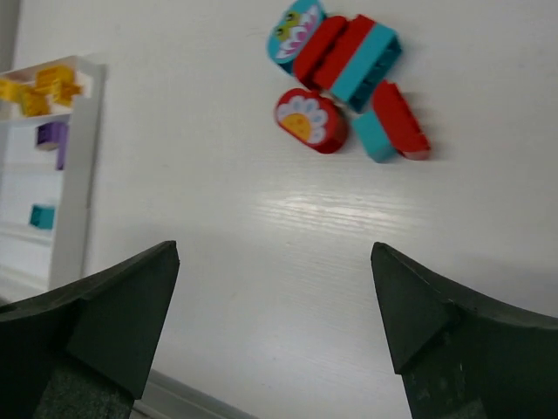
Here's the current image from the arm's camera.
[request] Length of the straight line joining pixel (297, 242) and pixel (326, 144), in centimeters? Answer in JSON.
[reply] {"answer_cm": 9.4}
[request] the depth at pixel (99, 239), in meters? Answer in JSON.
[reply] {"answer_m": 0.459}
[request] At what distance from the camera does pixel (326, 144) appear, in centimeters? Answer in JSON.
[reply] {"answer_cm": 28.5}
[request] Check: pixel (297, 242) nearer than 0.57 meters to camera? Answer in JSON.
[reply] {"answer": true}
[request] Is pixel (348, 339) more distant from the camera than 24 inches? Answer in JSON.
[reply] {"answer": false}
